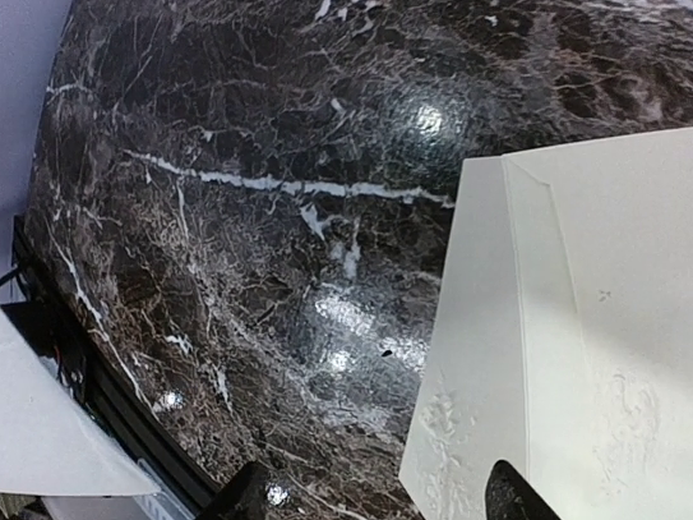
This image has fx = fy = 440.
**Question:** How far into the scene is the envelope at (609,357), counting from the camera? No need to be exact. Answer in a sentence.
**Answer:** That's 15 cm.

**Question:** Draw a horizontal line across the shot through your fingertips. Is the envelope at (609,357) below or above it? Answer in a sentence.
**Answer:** In the shot, the envelope at (609,357) is above the fingertips.

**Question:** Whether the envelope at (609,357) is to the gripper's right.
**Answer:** Yes.

